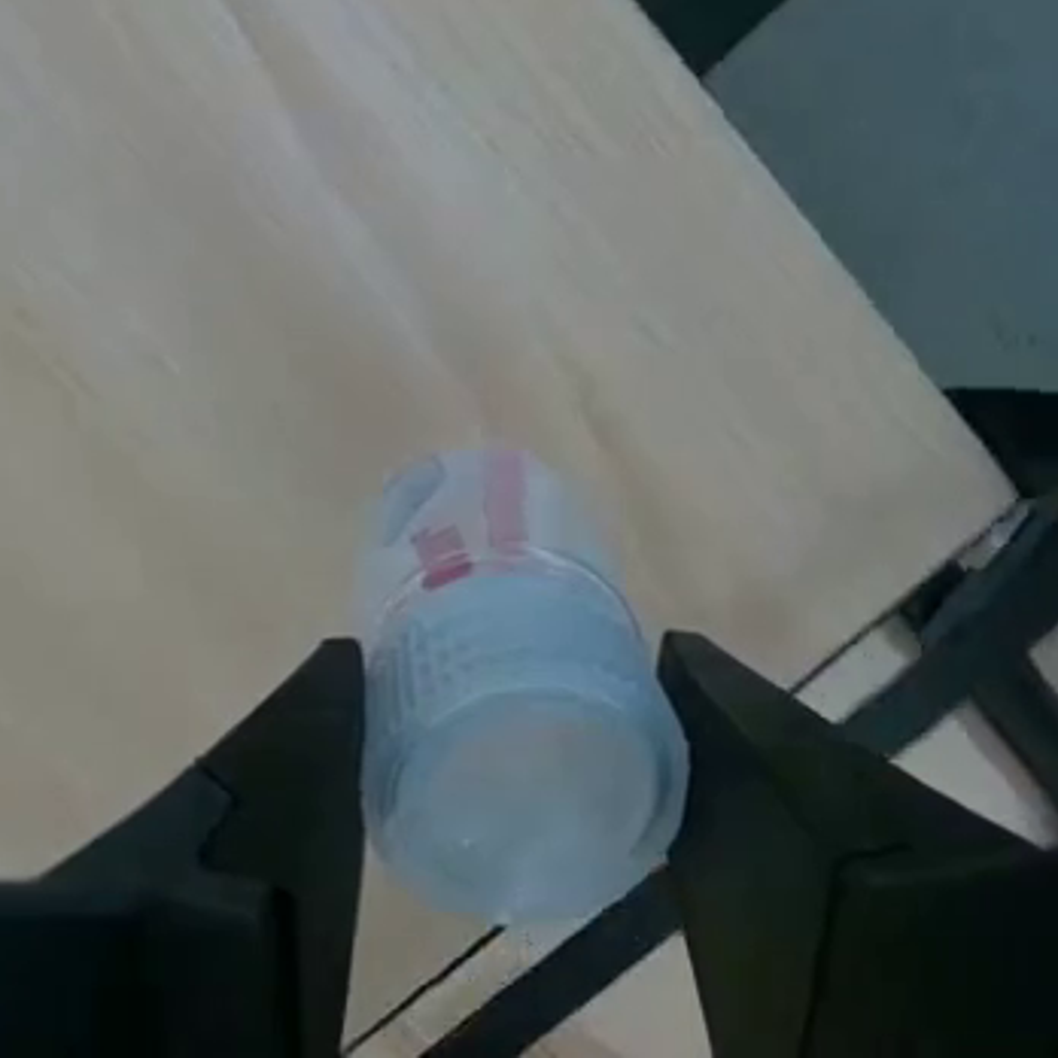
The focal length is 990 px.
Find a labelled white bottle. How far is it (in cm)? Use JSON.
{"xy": [521, 740], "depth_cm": 7.9}
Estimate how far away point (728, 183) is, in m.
0.166
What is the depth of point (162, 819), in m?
0.066
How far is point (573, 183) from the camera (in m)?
0.165
